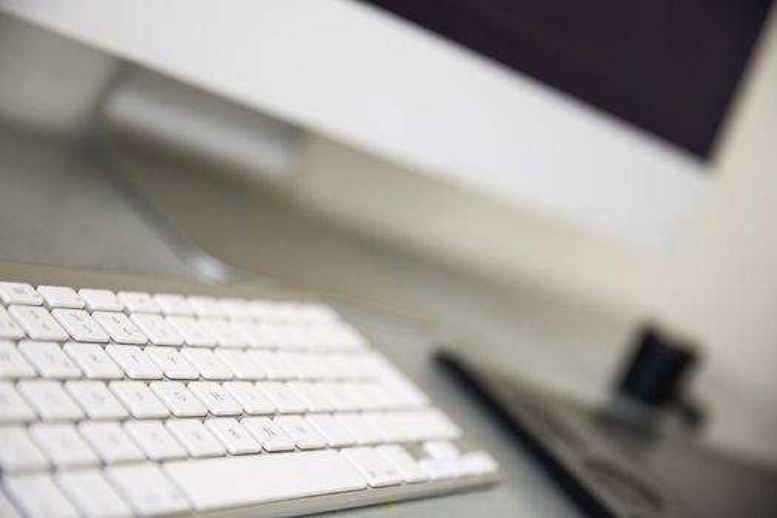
estimated depth of the keyboard key at <265, 471> ... 48.1 cm
camera depth of pixel <61, 24> ... 61.5 cm
camera depth of pixel <93, 320> ... 51.2 cm
lens-to-pixel <185, 378> distance ... 50.9 cm
camera-to-pixel <71, 419> distance ... 44.2 cm
true distance pixel <61, 24> to the keyboard key at <265, 471> ... 27.8 cm
distance pixel <71, 419> to pixel <93, 320> ... 7.8 cm
